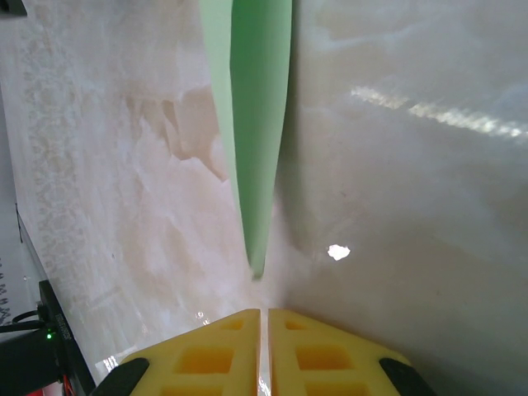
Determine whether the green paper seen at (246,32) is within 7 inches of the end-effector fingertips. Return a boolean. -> true
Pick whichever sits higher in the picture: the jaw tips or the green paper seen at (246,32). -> the green paper seen at (246,32)
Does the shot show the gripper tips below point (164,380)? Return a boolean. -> false
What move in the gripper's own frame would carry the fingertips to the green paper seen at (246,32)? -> 0.2 inches to the left; 3.0 inches up; 0.6 inches forward
